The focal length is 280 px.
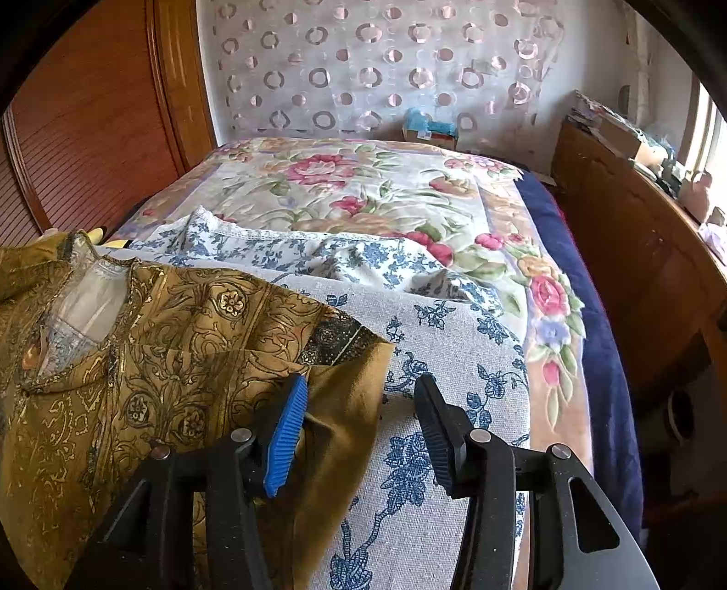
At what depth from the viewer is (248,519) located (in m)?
0.044

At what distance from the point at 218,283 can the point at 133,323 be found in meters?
0.067

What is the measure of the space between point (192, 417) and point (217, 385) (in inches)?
0.82

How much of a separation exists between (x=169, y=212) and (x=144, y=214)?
8.7 cm

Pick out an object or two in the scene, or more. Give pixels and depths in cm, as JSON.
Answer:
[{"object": "quilted floral bedspread", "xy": [362, 191], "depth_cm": 77.8}, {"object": "coarse-woven grey cloth", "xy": [454, 365], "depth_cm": 13.7}, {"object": "gold garment", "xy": [178, 365], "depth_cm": 11.9}]

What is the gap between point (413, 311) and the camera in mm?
157

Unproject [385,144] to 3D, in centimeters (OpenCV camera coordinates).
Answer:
(9.2, -63.3, 106.4)

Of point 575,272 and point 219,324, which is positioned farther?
point 575,272

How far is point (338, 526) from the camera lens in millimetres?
84

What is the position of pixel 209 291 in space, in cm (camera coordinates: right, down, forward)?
(-8.7, -0.3, 14.4)

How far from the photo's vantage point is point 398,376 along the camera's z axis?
133 mm

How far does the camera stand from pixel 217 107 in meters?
1.544

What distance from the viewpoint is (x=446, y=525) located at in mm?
85

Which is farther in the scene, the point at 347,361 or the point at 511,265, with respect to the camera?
the point at 511,265

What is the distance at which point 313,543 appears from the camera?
7.4cm

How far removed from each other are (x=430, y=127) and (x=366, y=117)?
416 millimetres

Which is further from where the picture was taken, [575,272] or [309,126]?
[309,126]

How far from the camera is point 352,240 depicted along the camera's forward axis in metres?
0.577
